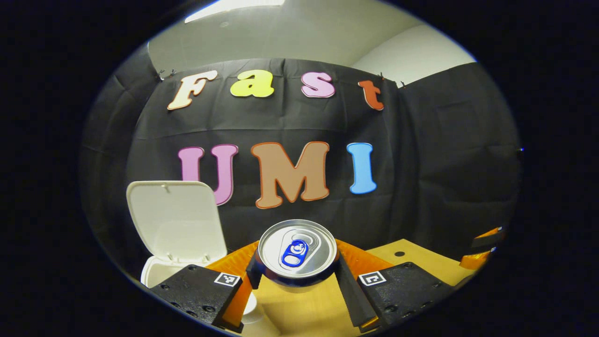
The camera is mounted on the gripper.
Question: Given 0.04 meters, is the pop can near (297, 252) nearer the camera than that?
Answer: no

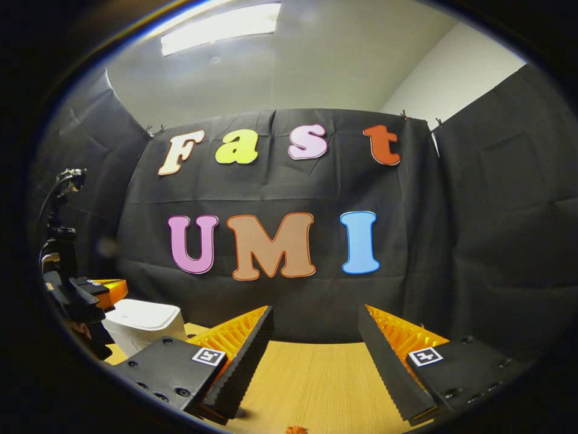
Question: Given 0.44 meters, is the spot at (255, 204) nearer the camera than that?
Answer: no

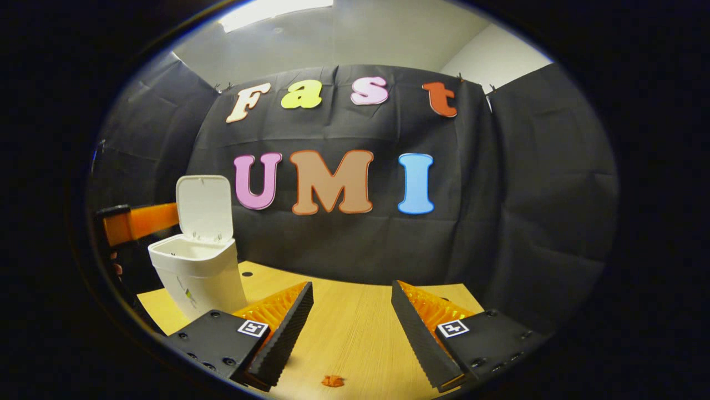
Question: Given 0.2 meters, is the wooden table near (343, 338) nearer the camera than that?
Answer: no

